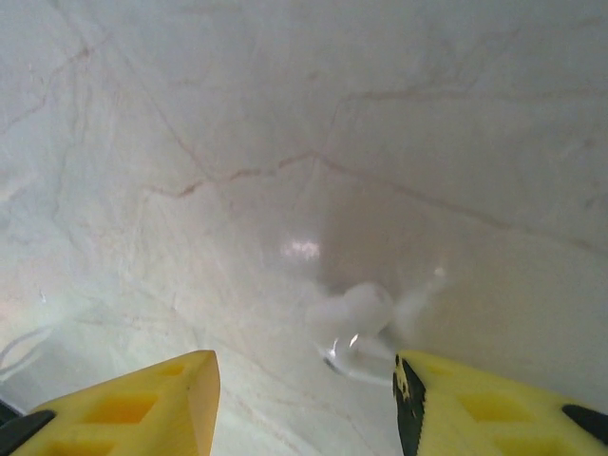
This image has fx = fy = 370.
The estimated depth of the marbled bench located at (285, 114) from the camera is 90 millimetres.
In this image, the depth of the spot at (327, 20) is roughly 76 millimetres.
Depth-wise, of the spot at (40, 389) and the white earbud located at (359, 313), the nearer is the white earbud located at (359, 313).
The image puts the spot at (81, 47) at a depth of 116 millimetres.
